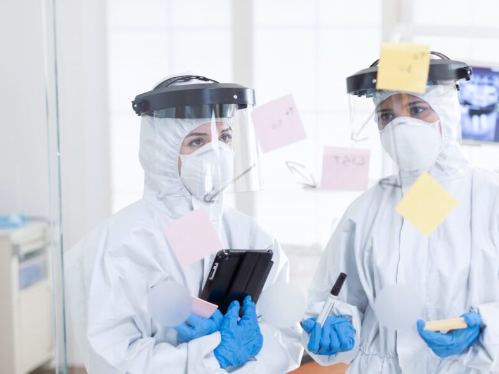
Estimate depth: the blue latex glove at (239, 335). 207.4 centimetres
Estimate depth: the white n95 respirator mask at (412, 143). 211.1 centimetres
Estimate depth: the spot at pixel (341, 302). 218.5 centimetres
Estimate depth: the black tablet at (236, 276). 210.2 centimetres
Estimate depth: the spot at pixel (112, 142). 231.6 centimetres
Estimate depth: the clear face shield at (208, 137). 213.0 centimetres
